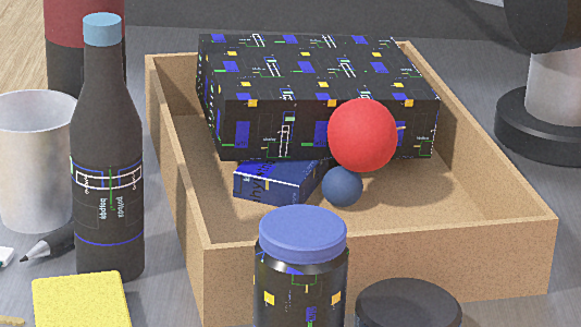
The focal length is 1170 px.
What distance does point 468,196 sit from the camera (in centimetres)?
115.9

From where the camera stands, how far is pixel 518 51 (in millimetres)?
1510

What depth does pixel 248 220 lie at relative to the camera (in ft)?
3.61

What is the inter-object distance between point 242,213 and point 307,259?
30.1cm

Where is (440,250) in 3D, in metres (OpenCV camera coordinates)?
(0.123, 0.071, 0.970)

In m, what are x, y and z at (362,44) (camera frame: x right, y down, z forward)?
(0.078, -0.129, 1.264)

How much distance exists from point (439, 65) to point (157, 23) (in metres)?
0.38

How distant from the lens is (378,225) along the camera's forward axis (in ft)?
3.62

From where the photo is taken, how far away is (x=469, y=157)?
1.15 meters

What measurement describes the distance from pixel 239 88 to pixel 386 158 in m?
0.16

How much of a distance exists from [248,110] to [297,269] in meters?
0.32

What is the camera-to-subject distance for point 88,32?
91.3 centimetres

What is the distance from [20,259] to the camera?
101.4 centimetres

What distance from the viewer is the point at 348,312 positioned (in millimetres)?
979

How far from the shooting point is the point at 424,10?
152.2 cm

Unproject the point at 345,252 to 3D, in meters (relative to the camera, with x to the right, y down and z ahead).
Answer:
(0.039, 0.064, 0.844)
